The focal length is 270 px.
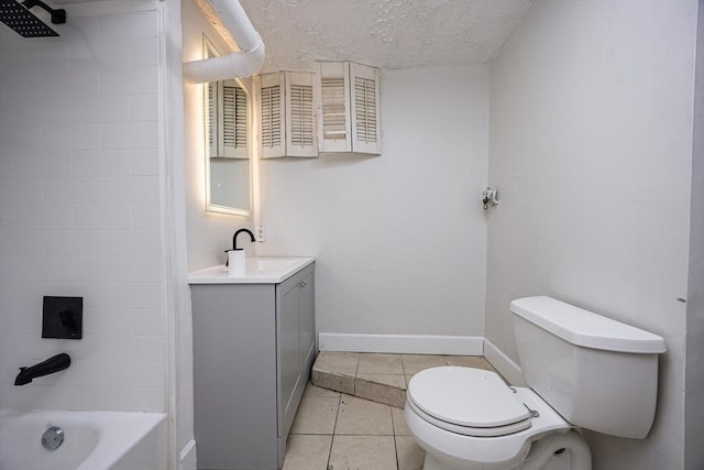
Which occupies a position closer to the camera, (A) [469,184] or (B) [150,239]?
(B) [150,239]

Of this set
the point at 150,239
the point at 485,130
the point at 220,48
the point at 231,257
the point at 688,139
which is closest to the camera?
the point at 688,139

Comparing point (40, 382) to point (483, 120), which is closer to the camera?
point (40, 382)

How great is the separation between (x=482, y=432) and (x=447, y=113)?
6.35 ft

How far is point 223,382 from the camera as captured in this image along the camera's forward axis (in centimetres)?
120

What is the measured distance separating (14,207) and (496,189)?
8.09 feet

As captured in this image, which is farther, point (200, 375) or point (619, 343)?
point (200, 375)

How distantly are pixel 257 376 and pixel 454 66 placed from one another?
232 centimetres

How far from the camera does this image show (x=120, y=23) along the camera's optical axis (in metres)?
1.08

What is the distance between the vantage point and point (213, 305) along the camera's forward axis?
1.20 meters

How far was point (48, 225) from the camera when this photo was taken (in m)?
1.11

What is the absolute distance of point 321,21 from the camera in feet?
5.13

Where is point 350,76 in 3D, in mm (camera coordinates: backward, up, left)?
(-1951, 1125, 12)

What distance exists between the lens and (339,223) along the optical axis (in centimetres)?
212

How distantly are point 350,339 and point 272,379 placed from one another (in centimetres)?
99

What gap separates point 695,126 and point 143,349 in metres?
1.93

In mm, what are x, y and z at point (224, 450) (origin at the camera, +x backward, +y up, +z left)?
(-1206, -946, 558)

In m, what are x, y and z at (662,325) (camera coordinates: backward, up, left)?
(-0.80, -0.26, -0.90)

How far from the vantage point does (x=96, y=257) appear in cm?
111

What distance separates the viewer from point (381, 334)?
2111mm

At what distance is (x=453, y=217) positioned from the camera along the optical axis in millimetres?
2055

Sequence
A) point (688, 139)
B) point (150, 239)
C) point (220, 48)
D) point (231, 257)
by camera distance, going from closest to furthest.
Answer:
point (688, 139), point (150, 239), point (231, 257), point (220, 48)

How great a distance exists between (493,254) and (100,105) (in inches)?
89.0
